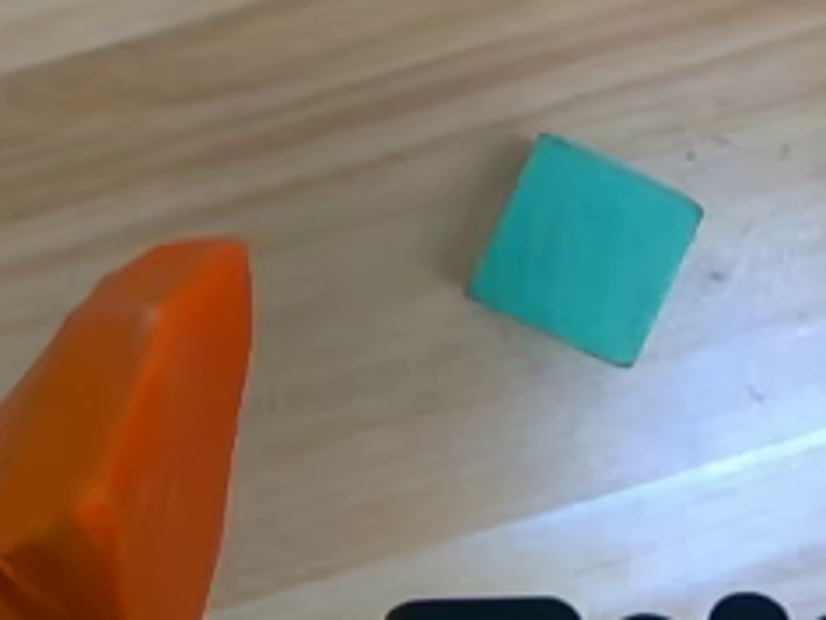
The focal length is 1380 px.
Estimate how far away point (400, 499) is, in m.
0.34
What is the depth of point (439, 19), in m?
0.34
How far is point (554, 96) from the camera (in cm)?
34.5
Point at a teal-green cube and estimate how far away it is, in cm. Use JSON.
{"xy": [593, 239], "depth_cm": 30.3}
